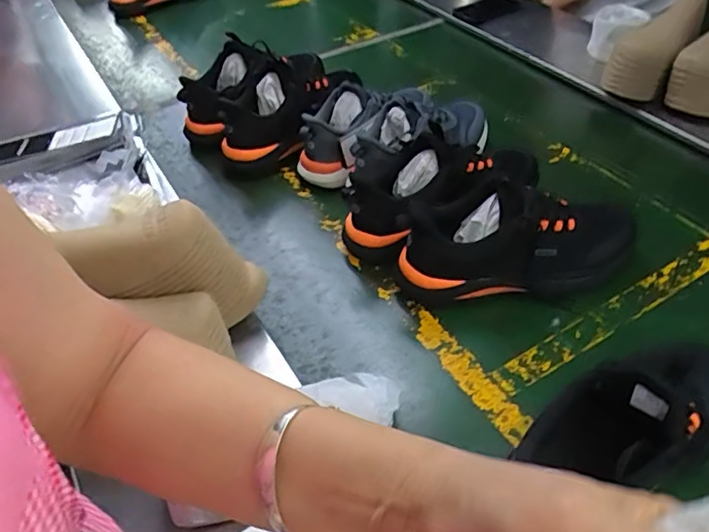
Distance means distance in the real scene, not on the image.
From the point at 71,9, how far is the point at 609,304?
1715 mm

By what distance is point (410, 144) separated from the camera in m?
0.769

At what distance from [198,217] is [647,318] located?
0.542 m

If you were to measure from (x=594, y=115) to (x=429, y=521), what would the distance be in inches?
40.82

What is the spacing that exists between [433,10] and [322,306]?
103.3cm

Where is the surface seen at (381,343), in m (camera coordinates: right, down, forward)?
(0.033, 0.096, 0.684)

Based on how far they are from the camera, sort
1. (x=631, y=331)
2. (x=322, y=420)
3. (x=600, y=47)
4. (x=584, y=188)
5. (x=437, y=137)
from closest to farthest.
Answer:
(x=322, y=420) < (x=631, y=331) < (x=437, y=137) < (x=584, y=188) < (x=600, y=47)

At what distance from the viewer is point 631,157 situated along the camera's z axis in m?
0.979

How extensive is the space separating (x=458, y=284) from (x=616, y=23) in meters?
0.661

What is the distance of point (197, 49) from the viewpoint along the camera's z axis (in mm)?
1541

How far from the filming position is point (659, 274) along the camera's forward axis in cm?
71.7

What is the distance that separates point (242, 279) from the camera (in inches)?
24.66

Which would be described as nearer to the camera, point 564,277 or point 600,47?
point 564,277

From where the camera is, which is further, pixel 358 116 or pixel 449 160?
pixel 358 116

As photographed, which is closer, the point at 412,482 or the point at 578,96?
the point at 412,482

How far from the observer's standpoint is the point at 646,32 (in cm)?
93.6

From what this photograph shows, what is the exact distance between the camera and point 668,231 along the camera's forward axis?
30.92 inches

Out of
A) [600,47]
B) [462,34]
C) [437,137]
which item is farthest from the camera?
[462,34]

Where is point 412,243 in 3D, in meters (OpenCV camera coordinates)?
(0.072, -0.028, 0.695)

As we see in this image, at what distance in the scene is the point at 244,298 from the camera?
2.065 feet

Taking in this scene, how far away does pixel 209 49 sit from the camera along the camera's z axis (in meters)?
1.528

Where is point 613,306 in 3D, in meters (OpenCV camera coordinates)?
(0.320, 0.050, 0.686)

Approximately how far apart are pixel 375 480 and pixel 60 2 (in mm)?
1907
